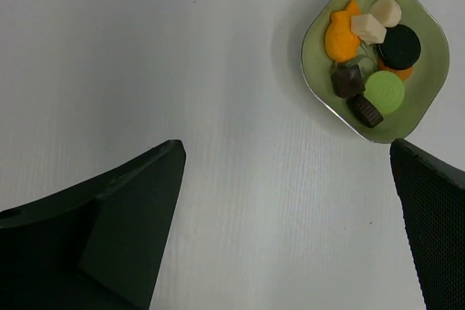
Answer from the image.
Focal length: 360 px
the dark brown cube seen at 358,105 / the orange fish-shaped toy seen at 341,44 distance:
6.0 cm
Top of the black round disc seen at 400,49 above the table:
2.2 cm
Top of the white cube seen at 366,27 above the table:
3.1 cm
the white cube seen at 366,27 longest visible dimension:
3.7 cm
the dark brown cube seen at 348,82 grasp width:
3.0 cm
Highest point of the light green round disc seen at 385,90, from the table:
2.0 cm
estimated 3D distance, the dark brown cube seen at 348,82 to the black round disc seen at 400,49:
6.8 cm
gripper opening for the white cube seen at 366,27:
2.3 cm
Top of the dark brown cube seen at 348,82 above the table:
2.2 cm
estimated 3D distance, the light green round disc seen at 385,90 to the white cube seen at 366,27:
6.5 cm
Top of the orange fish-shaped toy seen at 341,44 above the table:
2.0 cm
